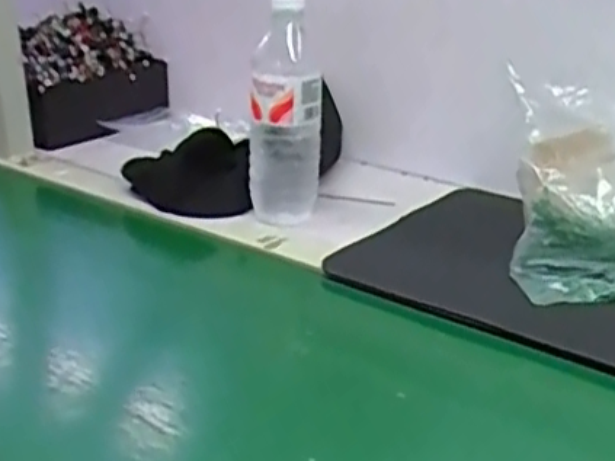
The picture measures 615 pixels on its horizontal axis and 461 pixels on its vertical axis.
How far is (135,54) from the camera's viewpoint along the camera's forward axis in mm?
1280

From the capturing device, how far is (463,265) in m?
0.97

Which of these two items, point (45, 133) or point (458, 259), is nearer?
point (458, 259)

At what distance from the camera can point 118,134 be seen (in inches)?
46.10

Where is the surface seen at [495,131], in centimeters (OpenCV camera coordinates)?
(26.4, -13.9, 117.8)

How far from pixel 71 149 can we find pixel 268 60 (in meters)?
0.36

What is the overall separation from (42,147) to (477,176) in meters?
0.60

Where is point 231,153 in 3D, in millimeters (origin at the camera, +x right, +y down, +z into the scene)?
(-86, -88, 954)

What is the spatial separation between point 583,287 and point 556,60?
20.68 inches

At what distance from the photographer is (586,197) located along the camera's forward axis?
73.5 centimetres

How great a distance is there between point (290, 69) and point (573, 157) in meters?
0.31

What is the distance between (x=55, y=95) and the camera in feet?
3.71

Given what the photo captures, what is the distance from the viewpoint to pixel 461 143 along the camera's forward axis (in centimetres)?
118.3

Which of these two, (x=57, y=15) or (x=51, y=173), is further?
(x=57, y=15)

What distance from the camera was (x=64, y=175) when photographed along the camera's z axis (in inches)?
40.01

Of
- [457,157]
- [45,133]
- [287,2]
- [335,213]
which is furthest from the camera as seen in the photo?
[457,157]

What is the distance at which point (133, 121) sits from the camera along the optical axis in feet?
3.95

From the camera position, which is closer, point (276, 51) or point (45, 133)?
point (276, 51)

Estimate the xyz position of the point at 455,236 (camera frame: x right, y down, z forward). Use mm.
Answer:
(170, 7, 958)

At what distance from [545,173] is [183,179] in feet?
1.28

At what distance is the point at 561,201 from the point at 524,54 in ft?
1.58

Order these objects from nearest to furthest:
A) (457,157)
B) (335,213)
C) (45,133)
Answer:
(335,213) → (45,133) → (457,157)

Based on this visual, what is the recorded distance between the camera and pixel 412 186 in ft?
3.51
